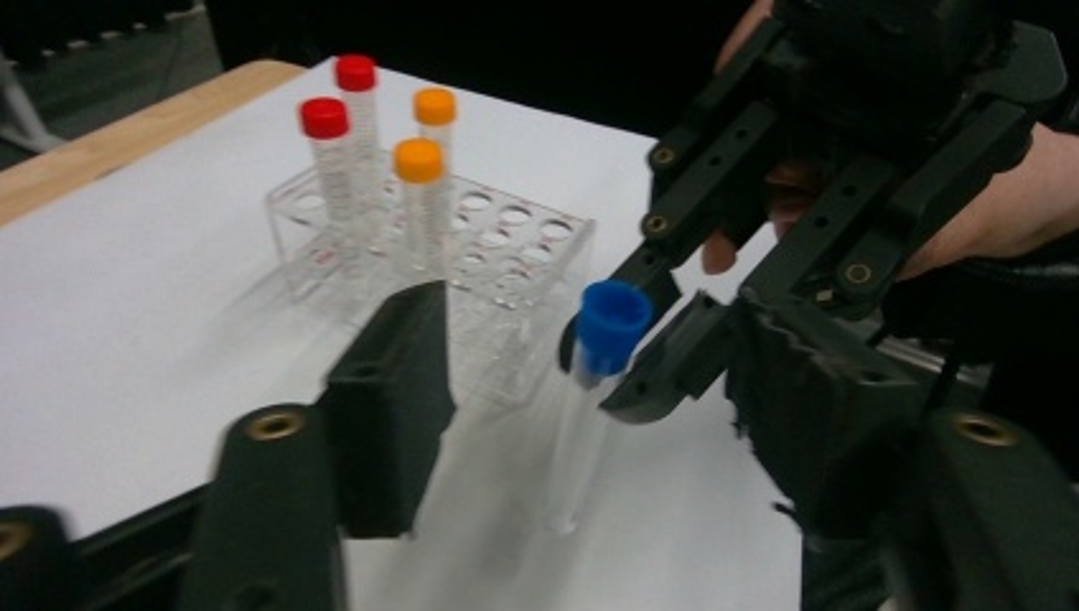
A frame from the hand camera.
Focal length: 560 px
As the camera sees it, on which side, left or right, is the blue-capped test tube located at [617, 306] free to be touched without a sideways swipe also catching the orange cap located at [418, 154]?
Answer:
right
From the camera's view, a person staring at the orange cap located at [418, 154] hears 'look at the blue-capped test tube located at [617, 306]'. Which way do they turn, right or left?
Answer:
right
If y coordinates were measured upward from the bottom edge of the photo, which of the orange cap located at [418, 154] or the blue-capped test tube located at [617, 306] would have the larger y?
Answer:
the orange cap
Would it be accurate to say the blue-capped test tube located at [617, 306] is farther from the camera than the orange cap located at [418, 154]?
Answer:
no
